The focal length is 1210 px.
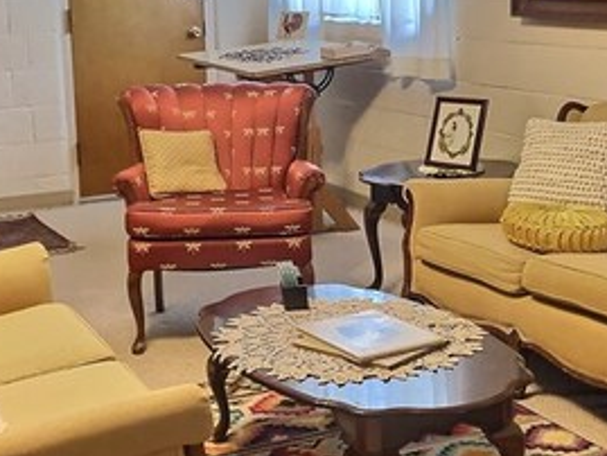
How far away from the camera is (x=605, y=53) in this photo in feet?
15.1

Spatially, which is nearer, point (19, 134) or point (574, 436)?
point (574, 436)

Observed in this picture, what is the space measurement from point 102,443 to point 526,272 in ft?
6.19

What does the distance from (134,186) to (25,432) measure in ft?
8.08

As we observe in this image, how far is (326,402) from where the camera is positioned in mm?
2692

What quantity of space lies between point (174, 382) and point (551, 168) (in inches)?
57.3

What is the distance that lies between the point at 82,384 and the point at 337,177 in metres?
4.10

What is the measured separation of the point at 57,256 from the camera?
5.74m

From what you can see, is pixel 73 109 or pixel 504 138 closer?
pixel 504 138

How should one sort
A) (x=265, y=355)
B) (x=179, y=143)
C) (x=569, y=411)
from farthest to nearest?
1. (x=179, y=143)
2. (x=569, y=411)
3. (x=265, y=355)

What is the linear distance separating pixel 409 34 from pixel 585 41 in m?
1.23

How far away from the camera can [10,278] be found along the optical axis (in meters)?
3.37

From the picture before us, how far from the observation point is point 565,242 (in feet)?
12.3

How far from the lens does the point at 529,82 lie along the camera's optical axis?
199 inches

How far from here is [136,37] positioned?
22.7 feet

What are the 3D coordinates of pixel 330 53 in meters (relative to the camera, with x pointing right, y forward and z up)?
(0.14, 5.99, 0.88)

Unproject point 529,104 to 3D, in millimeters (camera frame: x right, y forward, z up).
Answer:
(957, 5076, 522)

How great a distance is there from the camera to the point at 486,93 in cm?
534

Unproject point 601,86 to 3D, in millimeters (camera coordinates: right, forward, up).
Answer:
(1164, 4667, 551)

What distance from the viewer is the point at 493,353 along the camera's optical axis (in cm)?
297

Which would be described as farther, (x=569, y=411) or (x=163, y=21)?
(x=163, y=21)

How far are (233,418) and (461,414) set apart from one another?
1.13 meters

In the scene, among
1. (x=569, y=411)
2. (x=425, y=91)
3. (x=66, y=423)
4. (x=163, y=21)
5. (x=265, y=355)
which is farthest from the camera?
(x=163, y=21)
